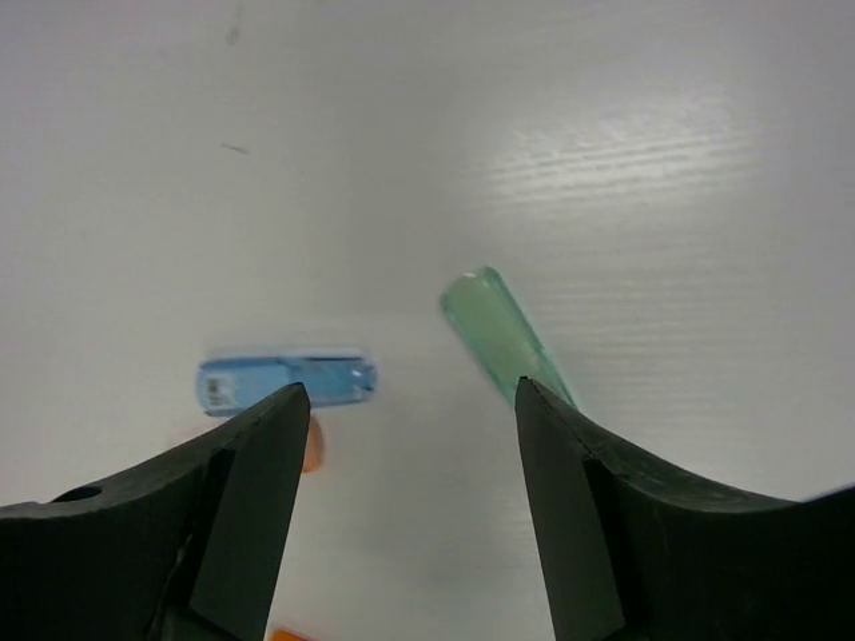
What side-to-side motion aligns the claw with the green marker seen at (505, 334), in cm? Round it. right: 4cm
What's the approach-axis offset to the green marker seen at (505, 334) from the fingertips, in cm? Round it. 6cm
